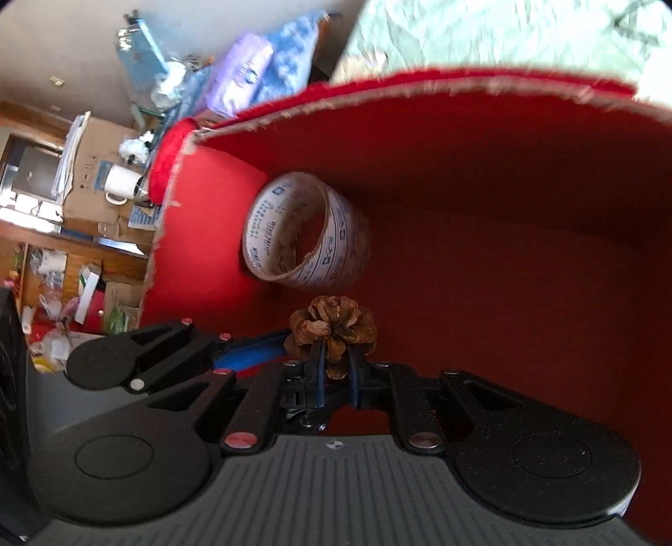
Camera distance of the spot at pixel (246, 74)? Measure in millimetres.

Estimated at 391 millimetres.

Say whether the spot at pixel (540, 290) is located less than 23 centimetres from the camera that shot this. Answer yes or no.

Yes.

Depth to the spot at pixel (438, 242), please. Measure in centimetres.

Roughly 20.1 centimetres from the viewpoint.

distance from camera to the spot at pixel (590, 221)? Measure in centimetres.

12.0 centimetres or so.

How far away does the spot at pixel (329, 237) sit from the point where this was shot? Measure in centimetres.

The depth is 19.0 centimetres.

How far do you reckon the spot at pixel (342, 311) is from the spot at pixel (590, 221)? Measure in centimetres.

Roughly 13.8 centimetres.

